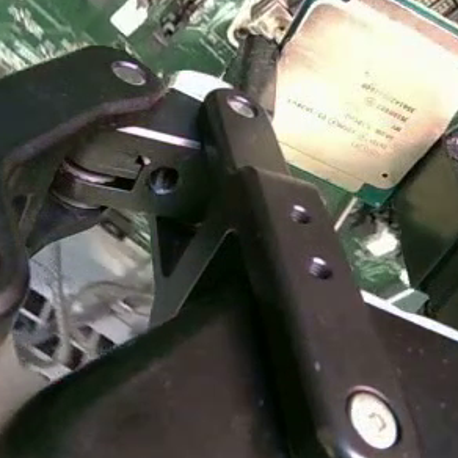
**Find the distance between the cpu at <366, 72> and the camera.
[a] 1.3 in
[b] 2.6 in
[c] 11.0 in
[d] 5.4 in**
[d]

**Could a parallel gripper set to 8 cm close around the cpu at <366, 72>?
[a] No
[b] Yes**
[b]

